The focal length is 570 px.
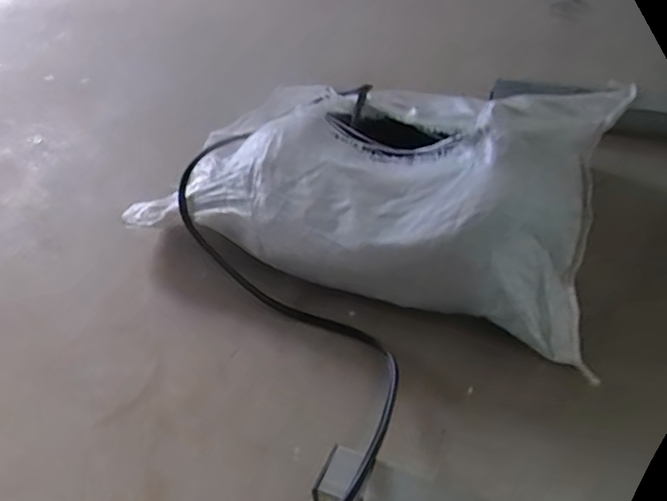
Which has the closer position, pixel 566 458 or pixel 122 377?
pixel 566 458

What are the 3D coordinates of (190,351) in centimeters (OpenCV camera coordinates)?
(-17.3, 12.2, 69.4)

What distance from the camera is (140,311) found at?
735 millimetres

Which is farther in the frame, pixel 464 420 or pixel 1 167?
pixel 1 167

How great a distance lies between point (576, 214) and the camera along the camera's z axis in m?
0.672

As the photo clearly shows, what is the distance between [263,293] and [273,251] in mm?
55

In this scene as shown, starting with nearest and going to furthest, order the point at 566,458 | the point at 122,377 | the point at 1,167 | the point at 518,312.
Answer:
1. the point at 566,458
2. the point at 518,312
3. the point at 122,377
4. the point at 1,167

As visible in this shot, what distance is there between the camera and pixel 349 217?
0.663 meters

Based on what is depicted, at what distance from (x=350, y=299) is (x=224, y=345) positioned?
16.1cm

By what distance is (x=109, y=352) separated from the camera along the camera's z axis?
0.708m

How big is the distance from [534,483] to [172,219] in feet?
1.777

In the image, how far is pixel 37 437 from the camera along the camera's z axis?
2.115 feet

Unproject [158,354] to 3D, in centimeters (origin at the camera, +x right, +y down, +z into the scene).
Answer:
(-21.2, 12.7, 69.8)

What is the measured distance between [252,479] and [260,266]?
26.7 centimetres

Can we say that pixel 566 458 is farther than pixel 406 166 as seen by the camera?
No

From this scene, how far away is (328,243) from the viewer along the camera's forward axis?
0.670 m

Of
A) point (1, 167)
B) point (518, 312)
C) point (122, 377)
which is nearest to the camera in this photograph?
point (518, 312)

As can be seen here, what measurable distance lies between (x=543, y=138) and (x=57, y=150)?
87.1cm

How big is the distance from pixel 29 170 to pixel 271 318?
596 millimetres

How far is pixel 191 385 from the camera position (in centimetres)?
66.7

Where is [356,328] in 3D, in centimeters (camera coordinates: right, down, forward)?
(2.7, 9.3, 68.1)

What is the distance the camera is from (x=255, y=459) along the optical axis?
1.933ft

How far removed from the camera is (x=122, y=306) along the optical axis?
0.744 meters
